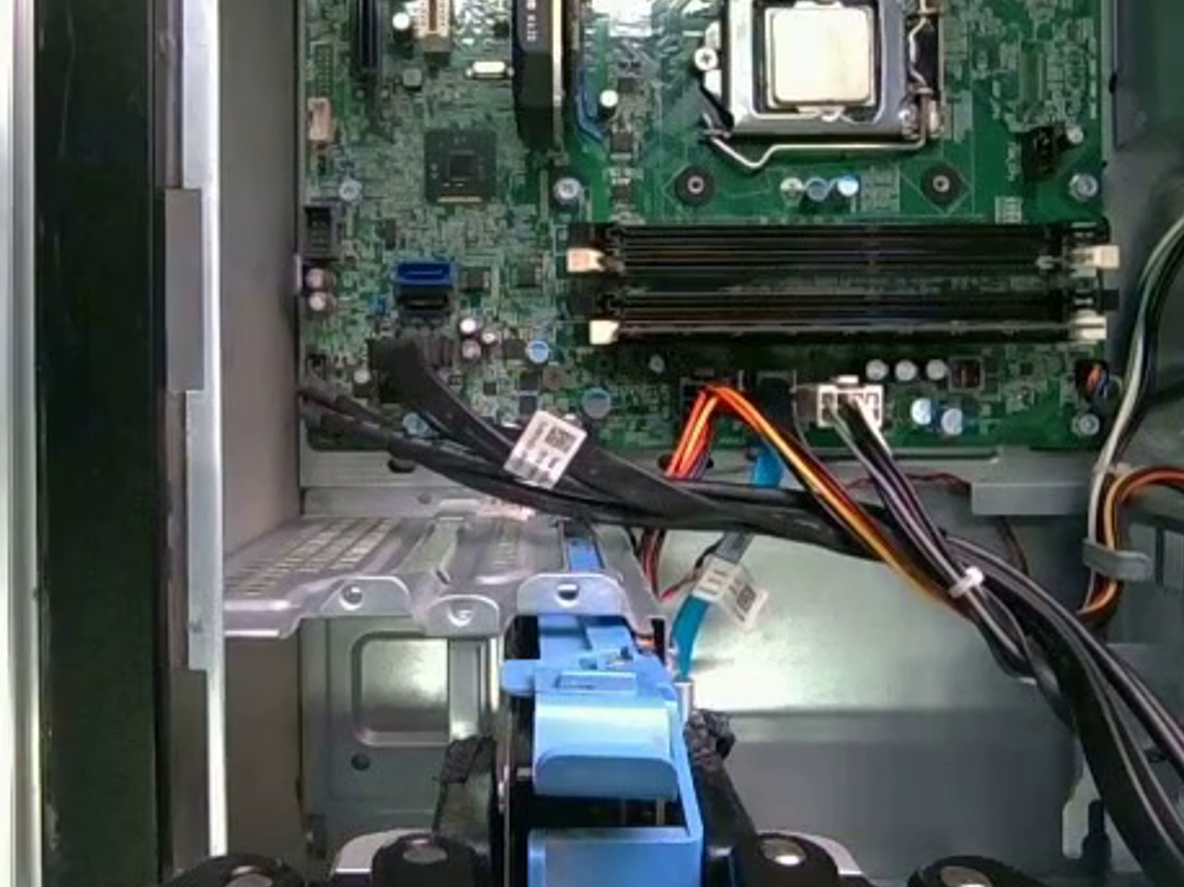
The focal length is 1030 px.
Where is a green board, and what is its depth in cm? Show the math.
Position in the image: (637, 3)
Endpoints: (306, 99), (1102, 99)
Span in pixels = 1102 - 306 = 796 px
Physical span ~ 24.3 cm
Distance = focal length * physical span / span in pixels = 1030 * 24.3 / 796 = 31.4 cm
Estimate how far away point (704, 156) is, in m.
0.311
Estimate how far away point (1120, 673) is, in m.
0.239
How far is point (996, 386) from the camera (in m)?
0.311
